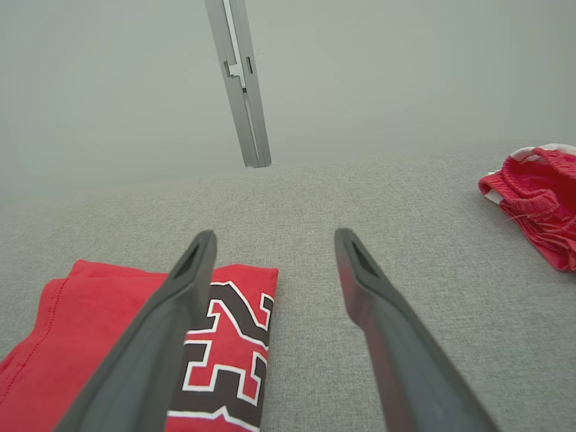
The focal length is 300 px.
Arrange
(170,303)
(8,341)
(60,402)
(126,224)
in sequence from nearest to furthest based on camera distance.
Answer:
(170,303) → (60,402) → (8,341) → (126,224)

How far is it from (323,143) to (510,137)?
439 millimetres

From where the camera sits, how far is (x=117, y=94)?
0.697 metres

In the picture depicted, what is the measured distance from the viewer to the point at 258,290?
227 mm

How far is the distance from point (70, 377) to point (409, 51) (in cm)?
75.7

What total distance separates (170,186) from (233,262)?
0.789 ft

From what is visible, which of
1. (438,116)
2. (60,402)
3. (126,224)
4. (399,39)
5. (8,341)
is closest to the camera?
(60,402)

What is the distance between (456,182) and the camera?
14.36 inches

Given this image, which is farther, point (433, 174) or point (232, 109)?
point (232, 109)

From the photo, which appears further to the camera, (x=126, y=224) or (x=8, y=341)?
(x=126, y=224)

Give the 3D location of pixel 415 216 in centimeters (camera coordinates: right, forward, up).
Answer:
(13.0, 31.5, 0.0)

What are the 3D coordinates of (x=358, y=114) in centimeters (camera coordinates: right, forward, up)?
(16.5, 71.2, 24.0)

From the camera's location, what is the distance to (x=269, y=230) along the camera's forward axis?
0.321m

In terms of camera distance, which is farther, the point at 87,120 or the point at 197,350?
the point at 87,120

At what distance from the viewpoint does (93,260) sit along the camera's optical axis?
32.0 cm

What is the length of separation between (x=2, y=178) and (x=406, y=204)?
116.5 cm

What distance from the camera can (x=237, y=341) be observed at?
190 millimetres

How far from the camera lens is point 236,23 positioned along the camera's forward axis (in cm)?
61.2

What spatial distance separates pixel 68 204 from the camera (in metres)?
0.463

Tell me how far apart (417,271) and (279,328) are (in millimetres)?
124

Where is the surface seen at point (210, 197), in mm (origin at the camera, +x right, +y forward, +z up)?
(-108, 406, 26)

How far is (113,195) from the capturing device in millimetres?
466

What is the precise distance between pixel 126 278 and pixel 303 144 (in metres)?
0.590
